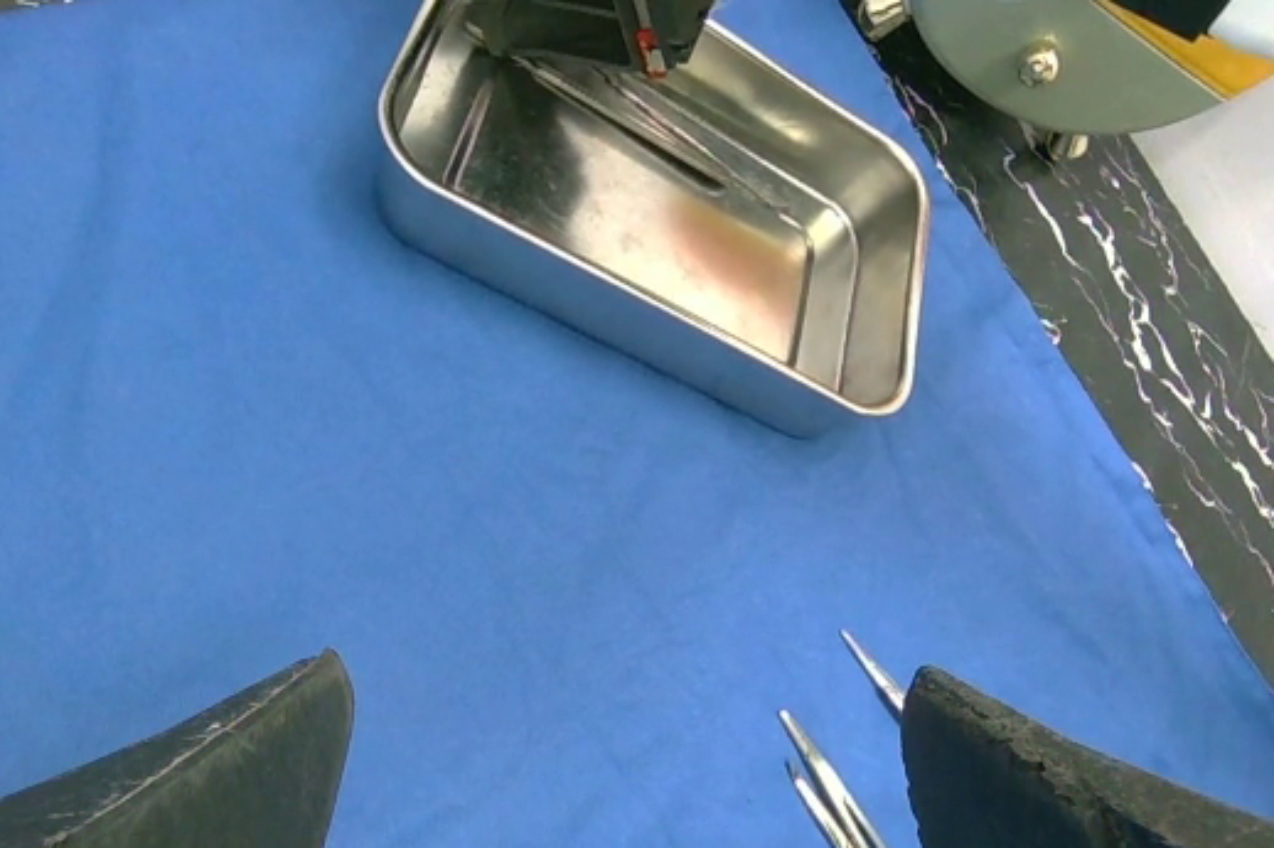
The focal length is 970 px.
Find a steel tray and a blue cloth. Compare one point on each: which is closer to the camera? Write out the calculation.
Steel tray: at (707, 217), depth ≈ 44.9 cm
Blue cloth: at (197, 436), depth ≈ 31.3 cm
Depths: 31.3 < 44.9
Closer to the camera: blue cloth
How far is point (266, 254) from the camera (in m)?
0.342
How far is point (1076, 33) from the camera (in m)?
0.509
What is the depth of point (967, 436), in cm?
48.9
